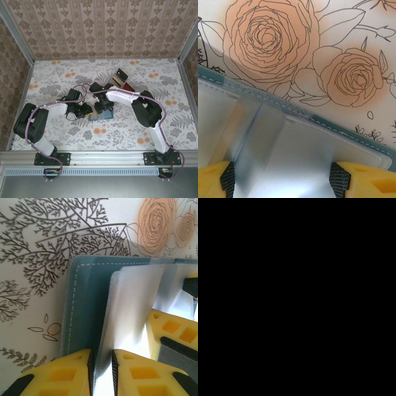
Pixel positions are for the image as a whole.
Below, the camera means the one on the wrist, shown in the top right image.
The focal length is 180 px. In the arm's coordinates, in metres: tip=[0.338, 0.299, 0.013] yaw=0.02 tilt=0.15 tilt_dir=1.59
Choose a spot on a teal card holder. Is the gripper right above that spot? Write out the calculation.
Teal card holder: pixel (348, 144)
Where the gripper would land: (285, 168)
Offset right in the picture ≈ 0.029 m
Offset up in the picture ≈ 0.015 m
Picture right, in the arm's axes = (cos(yaw), sin(yaw)) = (cos(0.02), sin(0.02)) = (1.000, 0.020)
Picture up, in the arm's axes = (-sin(yaw), cos(yaw)) = (-0.020, 1.000)
Move = offset right · picture right + offset up · picture up = 0.029 · (1.000, 0.020) + 0.015 · (-0.020, 1.000) = (0.029, 0.016) m
New position = tip + move = (0.338, 0.299) + (0.029, 0.016) = (0.367, 0.315) m
Length of the move = √(0.029² + 0.016²) = 0.033 m
Lined up (within 0.02 m)? 0.033 ≥ 0.02, so no
